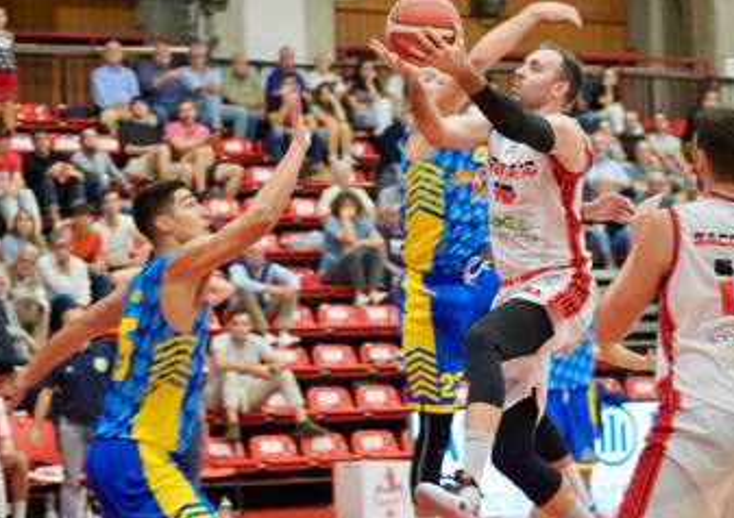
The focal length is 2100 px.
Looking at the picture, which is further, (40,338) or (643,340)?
(643,340)

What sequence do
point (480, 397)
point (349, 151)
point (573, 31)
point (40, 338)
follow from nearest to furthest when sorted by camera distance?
point (480, 397) < point (40, 338) < point (349, 151) < point (573, 31)

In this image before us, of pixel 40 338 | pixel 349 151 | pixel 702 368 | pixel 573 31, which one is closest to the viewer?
pixel 702 368

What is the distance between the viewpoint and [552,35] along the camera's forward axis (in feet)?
93.2

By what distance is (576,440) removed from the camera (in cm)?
1129

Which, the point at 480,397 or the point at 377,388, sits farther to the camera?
the point at 377,388

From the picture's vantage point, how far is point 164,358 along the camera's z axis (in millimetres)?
6956

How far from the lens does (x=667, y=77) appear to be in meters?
26.7

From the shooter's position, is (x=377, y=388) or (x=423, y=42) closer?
(x=423, y=42)

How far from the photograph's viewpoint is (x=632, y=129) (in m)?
23.9

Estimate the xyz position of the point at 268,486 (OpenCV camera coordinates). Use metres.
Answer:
(-0.89, 2.06, 18.95)

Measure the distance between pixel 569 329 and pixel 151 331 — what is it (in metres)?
1.92

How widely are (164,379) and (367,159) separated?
1593 centimetres

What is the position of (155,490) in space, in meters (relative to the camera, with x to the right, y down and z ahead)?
(-0.69, 0.76, 6.85)

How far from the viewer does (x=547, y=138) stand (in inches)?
285

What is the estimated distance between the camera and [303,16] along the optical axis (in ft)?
80.8

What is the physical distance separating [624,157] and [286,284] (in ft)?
17.4

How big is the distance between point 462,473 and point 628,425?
10.7m

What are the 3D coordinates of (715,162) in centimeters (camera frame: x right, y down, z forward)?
(98, -27, 588)

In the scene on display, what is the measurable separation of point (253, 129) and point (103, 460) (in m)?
15.6

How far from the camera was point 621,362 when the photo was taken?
948cm

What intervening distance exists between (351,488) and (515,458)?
888cm

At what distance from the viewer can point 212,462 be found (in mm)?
17607
